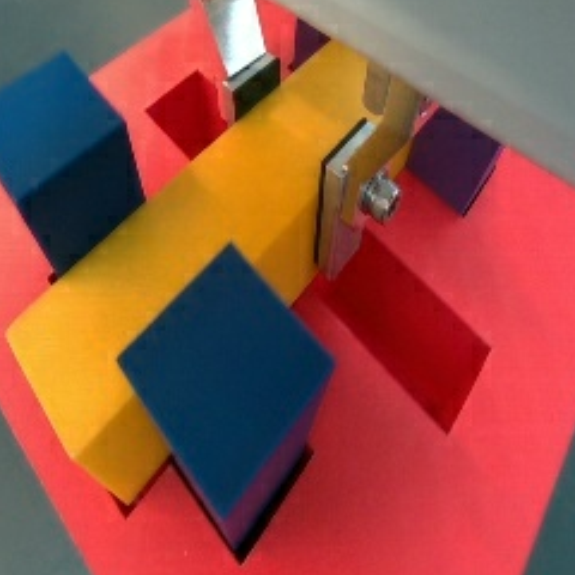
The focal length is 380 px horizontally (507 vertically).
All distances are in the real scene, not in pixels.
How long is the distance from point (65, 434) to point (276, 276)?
6.5 cm

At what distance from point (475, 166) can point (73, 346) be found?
0.150 meters

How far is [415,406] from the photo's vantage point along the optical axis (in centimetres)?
13.0

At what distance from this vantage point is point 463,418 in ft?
0.425

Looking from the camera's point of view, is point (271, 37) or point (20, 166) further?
point (271, 37)

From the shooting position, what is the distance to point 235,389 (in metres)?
0.071

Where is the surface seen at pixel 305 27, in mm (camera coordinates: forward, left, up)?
(174, -8, 91)

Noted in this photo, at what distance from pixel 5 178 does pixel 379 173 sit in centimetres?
9.5

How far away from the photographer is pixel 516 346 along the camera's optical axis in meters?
0.142

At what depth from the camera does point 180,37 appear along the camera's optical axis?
0.197 meters

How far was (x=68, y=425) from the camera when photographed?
81 millimetres

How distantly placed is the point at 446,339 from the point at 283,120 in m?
0.093

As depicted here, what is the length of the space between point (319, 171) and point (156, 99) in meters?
0.103

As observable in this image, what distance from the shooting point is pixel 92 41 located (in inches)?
10.64

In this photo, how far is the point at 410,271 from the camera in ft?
0.500

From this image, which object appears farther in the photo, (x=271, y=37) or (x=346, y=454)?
(x=271, y=37)

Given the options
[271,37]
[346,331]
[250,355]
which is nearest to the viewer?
[250,355]

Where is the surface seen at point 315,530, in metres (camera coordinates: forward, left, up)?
(0.112, -0.008, -0.055)

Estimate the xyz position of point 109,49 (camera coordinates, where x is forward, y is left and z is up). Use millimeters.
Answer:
(269, 131, 132)

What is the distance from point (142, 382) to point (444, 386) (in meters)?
0.141

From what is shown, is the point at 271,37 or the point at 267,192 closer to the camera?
the point at 267,192

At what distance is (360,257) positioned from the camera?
0.557ft

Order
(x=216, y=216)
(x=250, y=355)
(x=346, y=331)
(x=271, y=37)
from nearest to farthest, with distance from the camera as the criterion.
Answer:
(x=250, y=355)
(x=216, y=216)
(x=346, y=331)
(x=271, y=37)
